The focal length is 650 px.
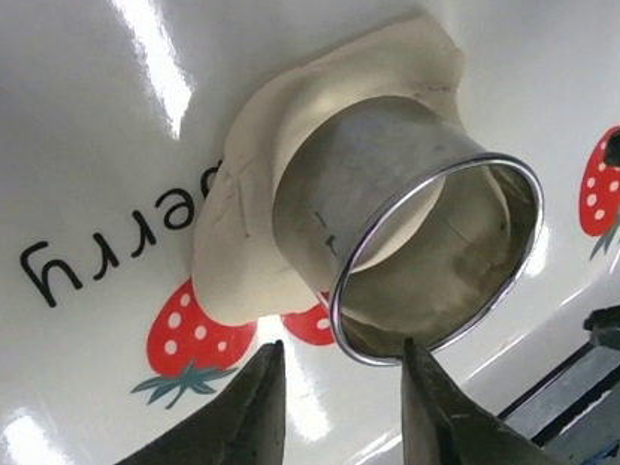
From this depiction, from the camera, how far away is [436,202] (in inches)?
7.25

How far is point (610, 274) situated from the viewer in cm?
28.8

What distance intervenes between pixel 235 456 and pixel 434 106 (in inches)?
4.62

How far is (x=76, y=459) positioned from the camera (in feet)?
0.557

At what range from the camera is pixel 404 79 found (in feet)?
0.545

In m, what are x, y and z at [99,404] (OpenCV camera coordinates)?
(-0.054, 0.044, 0.167)

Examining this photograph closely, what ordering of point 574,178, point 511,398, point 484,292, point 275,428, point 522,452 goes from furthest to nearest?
point 511,398
point 574,178
point 484,292
point 275,428
point 522,452

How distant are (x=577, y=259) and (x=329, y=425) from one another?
5.10 inches

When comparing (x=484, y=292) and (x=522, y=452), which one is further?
(x=484, y=292)

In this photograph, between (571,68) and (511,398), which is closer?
(571,68)

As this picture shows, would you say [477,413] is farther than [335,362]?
No

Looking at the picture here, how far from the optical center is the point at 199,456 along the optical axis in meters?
0.082

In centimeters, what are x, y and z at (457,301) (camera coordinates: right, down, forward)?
(4.2, 1.9, 17.9)

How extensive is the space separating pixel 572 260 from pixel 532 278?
0.025 m

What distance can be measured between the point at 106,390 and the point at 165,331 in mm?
21

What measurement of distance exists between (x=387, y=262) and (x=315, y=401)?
0.058 metres

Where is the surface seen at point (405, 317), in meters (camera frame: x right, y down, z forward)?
(0.027, 0.024, 0.177)

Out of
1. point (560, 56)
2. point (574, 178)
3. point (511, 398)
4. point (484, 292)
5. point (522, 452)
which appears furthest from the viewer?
point (511, 398)

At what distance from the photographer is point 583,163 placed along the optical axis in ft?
0.783

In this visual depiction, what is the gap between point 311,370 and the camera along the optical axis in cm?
20.5

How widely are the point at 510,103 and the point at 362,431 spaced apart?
0.416 feet

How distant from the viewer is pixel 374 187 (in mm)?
142

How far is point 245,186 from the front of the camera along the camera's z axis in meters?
0.152
